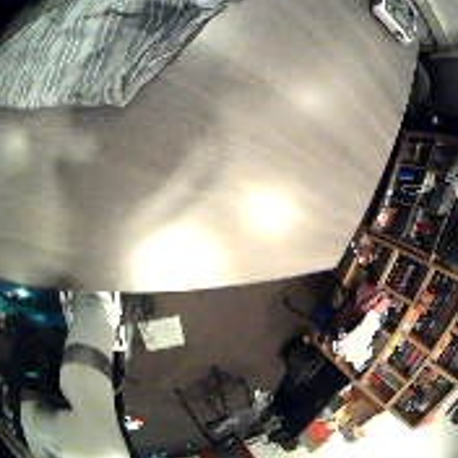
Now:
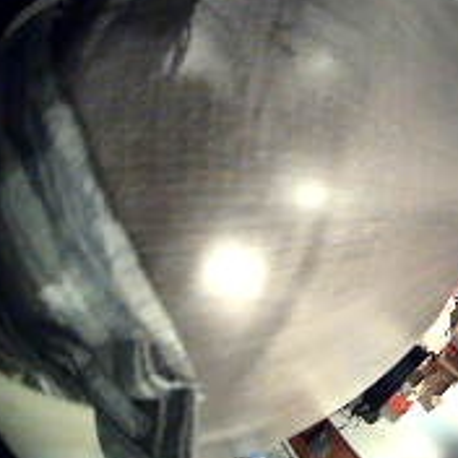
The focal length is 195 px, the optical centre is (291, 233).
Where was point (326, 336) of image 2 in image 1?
[228, 122]
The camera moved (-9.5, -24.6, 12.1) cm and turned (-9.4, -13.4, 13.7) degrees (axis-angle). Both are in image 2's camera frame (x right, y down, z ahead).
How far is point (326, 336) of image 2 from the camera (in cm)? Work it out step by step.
Match in image 1: (228, 122)
Lens distortion: too large to triangulate
Depth ≈ 11.8 cm
